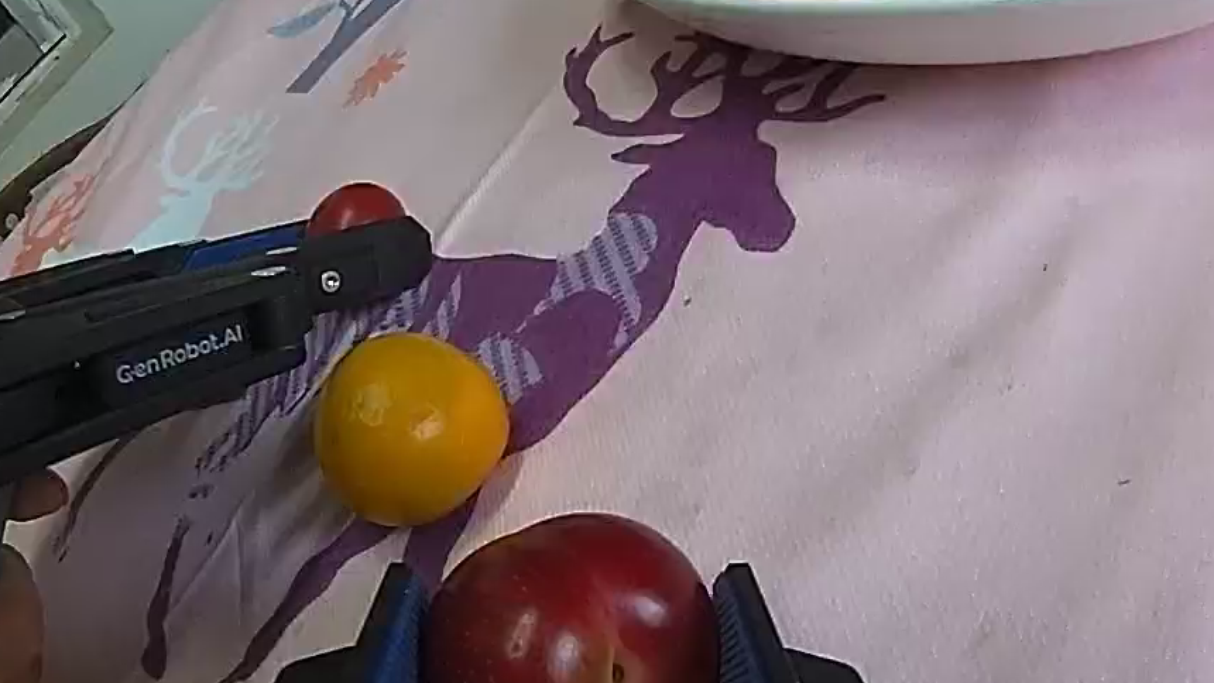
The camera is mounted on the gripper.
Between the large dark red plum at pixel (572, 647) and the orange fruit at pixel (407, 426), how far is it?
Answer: approx. 62 mm
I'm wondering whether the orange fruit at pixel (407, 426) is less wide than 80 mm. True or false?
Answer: true
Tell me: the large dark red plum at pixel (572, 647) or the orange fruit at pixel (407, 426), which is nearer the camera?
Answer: the large dark red plum
